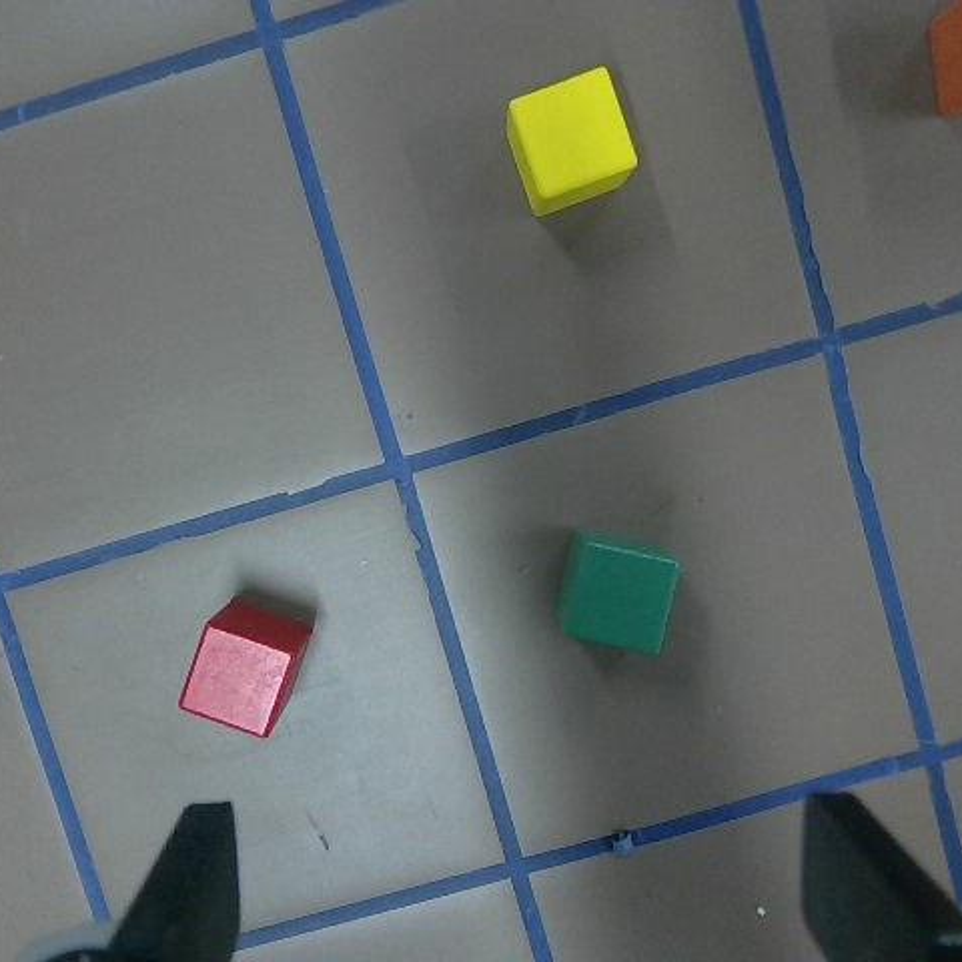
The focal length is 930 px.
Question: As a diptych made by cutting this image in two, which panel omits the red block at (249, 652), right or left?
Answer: right

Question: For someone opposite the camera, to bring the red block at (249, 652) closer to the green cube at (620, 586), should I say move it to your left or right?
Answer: left

